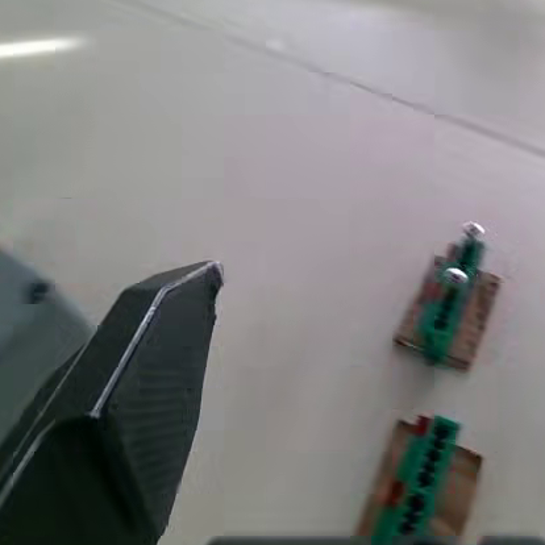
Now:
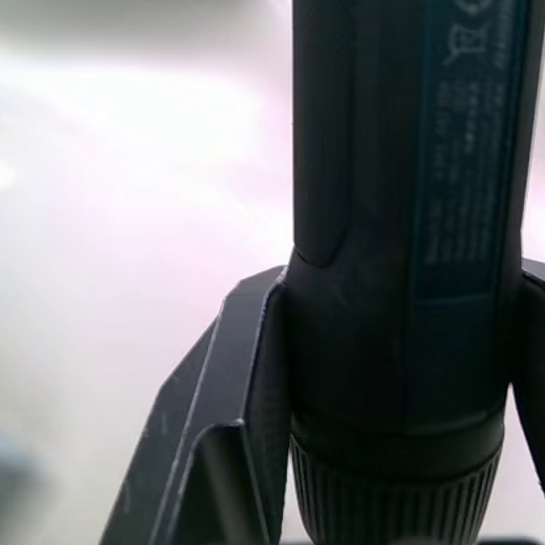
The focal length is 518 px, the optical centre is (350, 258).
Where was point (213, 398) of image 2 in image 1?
on the gripper
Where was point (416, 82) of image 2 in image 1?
moved
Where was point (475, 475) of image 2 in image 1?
on the gripper
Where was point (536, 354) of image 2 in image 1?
on the gripper
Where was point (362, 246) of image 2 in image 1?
moved
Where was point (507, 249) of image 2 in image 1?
out of view
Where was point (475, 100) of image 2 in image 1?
moved
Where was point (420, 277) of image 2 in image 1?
moved
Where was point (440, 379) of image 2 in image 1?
out of view
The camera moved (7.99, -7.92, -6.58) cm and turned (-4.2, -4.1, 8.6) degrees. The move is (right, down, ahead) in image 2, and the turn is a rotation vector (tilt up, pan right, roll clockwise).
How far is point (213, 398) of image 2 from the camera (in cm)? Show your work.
Same point in image 1: it moves with the camera, so can't triangulate
Estimated depth: about 6.0 cm
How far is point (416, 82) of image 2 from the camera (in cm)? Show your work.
Same point in image 1: it moved, so can't triangulate
Estimated depth: about 5.9 cm
